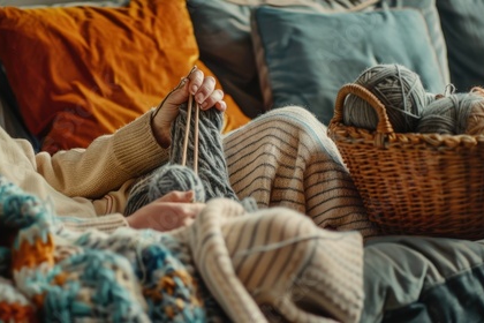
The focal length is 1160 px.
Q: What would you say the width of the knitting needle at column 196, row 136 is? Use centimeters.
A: 0.7 cm
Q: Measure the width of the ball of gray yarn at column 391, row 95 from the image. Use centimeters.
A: 13.3 cm
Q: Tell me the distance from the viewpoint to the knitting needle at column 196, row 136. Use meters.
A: 2.176 m
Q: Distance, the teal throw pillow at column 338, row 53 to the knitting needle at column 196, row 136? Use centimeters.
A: 84.2 cm
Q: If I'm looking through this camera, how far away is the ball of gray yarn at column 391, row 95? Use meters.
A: 2.233 m
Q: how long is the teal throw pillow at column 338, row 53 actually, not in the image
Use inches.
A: 17.2 in
